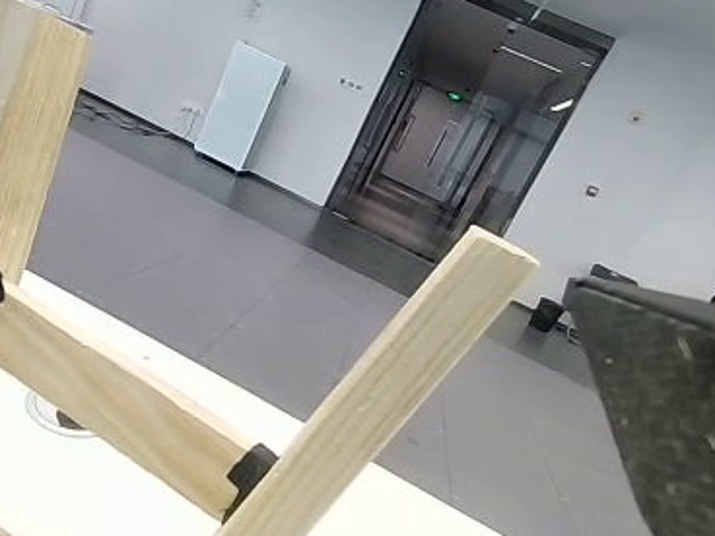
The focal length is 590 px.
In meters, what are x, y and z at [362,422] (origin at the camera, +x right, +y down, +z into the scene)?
(0.001, 0.042, 0.164)

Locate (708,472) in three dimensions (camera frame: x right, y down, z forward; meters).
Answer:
(0.037, 0.022, 0.068)

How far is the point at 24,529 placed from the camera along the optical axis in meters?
0.277

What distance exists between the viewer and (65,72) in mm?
198

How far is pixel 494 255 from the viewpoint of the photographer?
15.8 cm

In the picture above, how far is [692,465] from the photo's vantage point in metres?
0.071

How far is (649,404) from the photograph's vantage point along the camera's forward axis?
3.06 inches

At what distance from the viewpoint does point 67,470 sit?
1.064ft

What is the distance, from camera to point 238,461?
0.590 feet

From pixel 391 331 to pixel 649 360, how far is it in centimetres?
9.1

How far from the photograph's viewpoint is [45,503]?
29.6cm

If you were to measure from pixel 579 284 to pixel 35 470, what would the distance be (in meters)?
0.323

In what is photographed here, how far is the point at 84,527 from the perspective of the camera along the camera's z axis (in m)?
0.297

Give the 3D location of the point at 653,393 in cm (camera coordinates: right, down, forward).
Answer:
(3.5, 1.5, 7.7)
